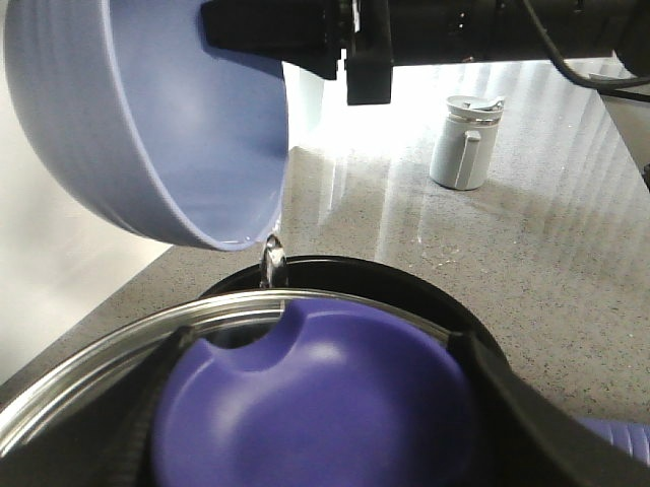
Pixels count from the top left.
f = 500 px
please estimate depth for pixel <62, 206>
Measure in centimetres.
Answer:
Maybe 39.5 cm.
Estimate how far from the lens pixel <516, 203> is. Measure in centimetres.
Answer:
The depth is 74.9 cm.
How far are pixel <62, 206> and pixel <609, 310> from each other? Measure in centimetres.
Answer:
They're about 54.2 cm apart.
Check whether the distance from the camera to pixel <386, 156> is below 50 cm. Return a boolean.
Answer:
false
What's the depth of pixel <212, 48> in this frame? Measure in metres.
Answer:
Estimated at 0.269 m.
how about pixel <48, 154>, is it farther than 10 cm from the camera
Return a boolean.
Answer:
true
